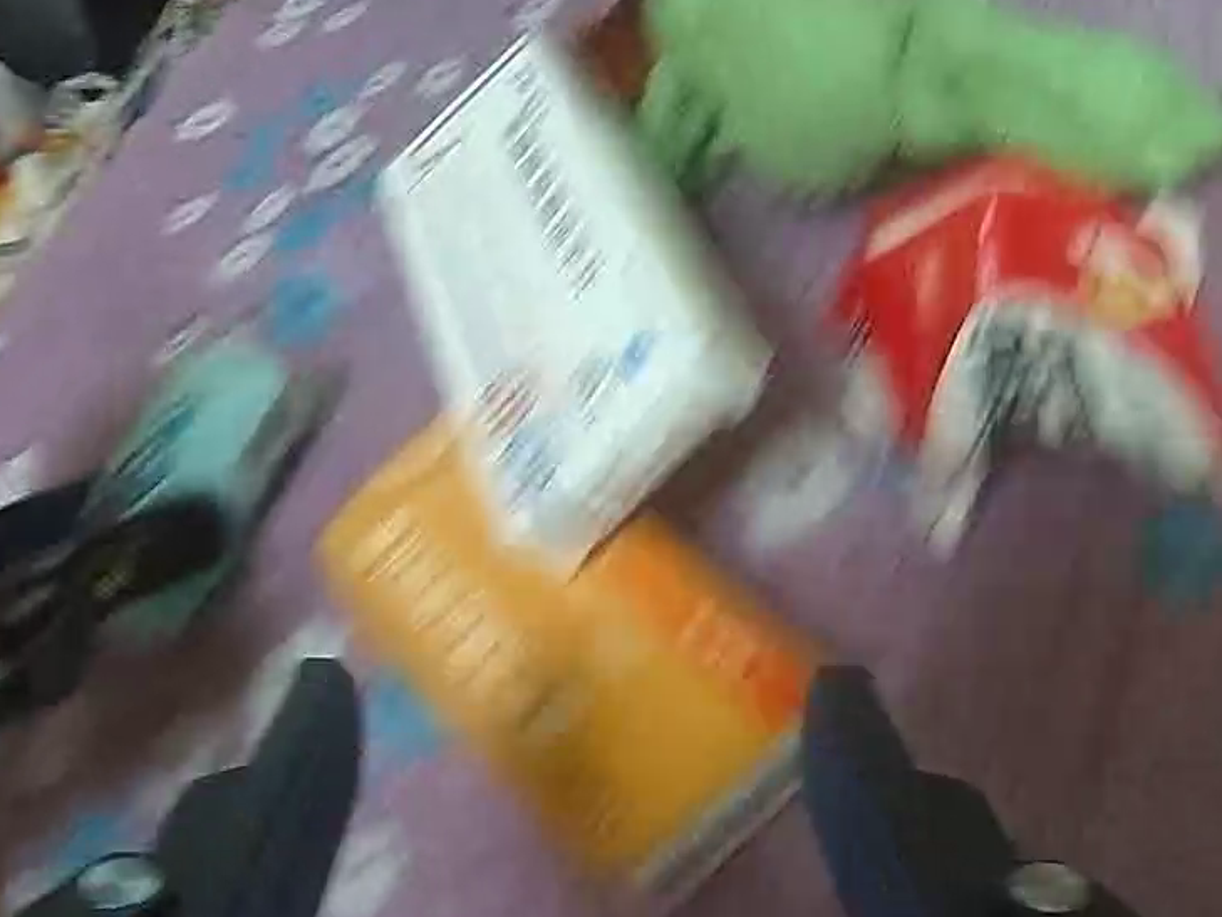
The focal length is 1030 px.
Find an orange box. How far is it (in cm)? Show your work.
Location: (627, 698)
Edges: (470, 747), (678, 538)
Span in pixels = √((678 − 470)² + (747 − 538)²) = 295 px
Real span ≈ 5.1 cm
Distance = focal length × real span / span in pixels = 1030 × 5.1 / 295 = 17.8 cm
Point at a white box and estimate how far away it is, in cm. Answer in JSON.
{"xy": [590, 342], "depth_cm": 17.7}
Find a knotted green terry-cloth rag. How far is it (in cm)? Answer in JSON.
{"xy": [805, 71], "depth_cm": 20.8}
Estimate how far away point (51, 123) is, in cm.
103.5
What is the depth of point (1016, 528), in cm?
17.6
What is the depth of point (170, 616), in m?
0.23
